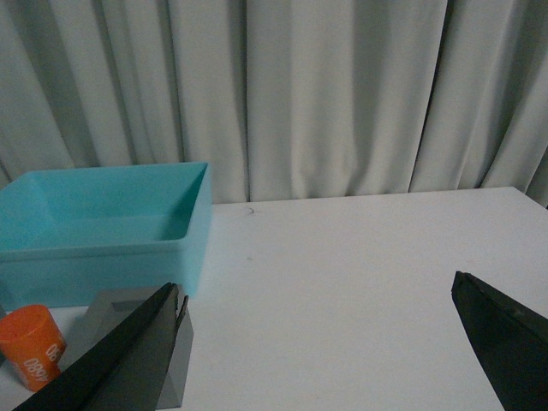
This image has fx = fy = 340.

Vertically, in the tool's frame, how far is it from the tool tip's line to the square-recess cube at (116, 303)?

7.4 inches down

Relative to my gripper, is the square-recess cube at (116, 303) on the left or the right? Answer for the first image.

left

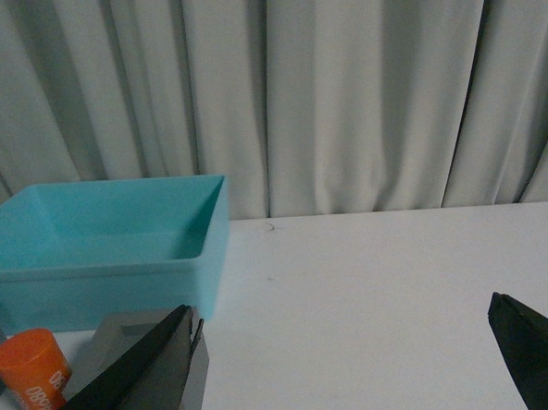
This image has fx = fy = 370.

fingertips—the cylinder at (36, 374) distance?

about 13.5 inches

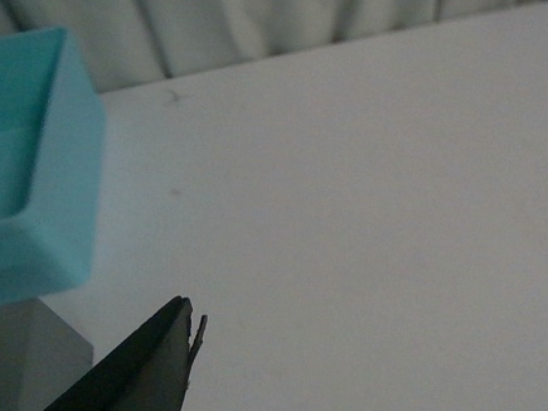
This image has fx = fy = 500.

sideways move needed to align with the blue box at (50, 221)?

8.2 inches left

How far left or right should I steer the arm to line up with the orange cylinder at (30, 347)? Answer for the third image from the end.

9.4 inches left

